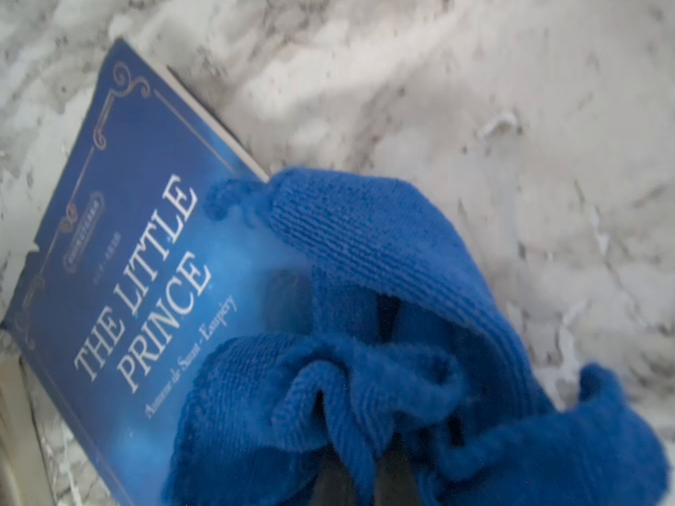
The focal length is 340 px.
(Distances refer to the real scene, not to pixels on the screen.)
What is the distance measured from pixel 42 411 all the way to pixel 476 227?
23.0 cm

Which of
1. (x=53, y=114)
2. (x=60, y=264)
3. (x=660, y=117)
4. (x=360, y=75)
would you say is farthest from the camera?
(x=53, y=114)

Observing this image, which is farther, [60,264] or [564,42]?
[60,264]

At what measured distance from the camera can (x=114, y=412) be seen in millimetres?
139

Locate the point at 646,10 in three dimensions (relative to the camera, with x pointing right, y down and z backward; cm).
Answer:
(7.9, -5.8, -8.1)

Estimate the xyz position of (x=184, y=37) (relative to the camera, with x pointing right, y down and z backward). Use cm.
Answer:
(-6.1, -8.2, -13.8)

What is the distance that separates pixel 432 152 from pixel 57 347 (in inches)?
6.66

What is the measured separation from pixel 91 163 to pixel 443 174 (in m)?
0.128

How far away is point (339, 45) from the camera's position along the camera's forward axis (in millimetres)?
113

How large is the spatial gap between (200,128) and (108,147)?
0.043 meters

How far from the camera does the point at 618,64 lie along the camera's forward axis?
84 millimetres

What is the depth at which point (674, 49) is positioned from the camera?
0.079 meters

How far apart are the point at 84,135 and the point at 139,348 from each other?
0.254 ft

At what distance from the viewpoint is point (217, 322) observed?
0.380 ft

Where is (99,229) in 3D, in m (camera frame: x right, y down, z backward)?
(-0.090, -0.008, -0.132)

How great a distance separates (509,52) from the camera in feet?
0.306

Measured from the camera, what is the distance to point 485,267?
0.324 feet

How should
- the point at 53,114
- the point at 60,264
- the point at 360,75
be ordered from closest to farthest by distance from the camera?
the point at 360,75
the point at 60,264
the point at 53,114

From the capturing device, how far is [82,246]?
5.39 inches

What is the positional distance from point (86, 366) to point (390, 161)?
143mm

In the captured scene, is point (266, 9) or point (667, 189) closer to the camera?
point (667, 189)

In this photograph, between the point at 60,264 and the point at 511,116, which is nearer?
the point at 511,116

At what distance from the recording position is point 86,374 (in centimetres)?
14.3
